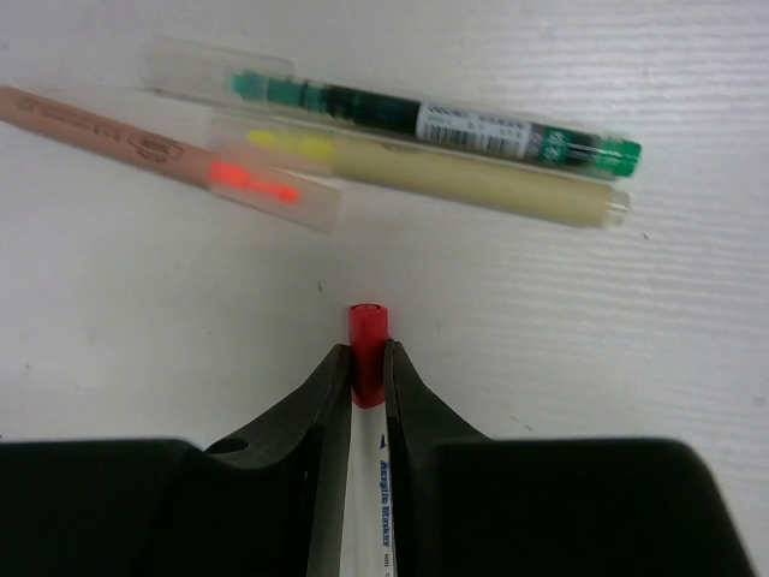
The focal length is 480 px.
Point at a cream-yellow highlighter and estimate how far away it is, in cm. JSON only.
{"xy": [481, 186], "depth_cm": 13.1}
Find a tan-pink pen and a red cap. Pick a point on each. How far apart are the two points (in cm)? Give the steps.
Tan-pink pen: pixel (83, 119), depth: about 14.4 cm
Red cap: pixel (367, 326), depth: about 14.2 cm
Offset in the image plane: about 10.8 cm
Depth offset = 14.4 - 14.2 = 0.2 cm
Distance = sqrt(offset in the image plane^2 + depth offset^2) = sqrt(10.8^2 + 0.2^2) = 10.8 cm
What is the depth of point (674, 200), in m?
0.130
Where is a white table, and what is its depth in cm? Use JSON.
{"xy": [601, 360], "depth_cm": 14.3}
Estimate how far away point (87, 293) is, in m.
0.166
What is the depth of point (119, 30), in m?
0.144
